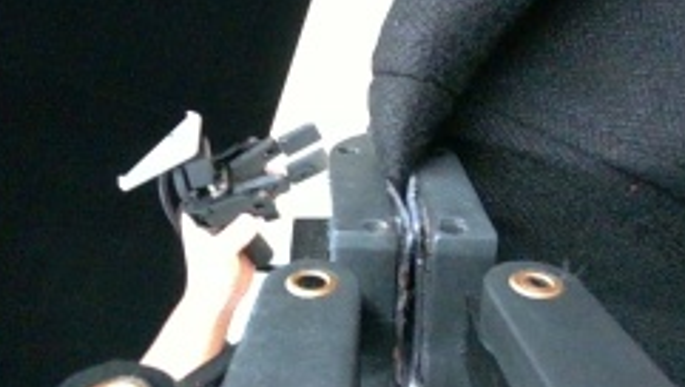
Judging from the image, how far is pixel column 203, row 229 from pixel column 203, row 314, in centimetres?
About 7.8 centimetres
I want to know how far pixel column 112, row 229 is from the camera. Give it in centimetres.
About 135.3 centimetres
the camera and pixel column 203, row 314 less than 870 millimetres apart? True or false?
True
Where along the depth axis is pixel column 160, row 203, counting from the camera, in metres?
About 1.392 metres
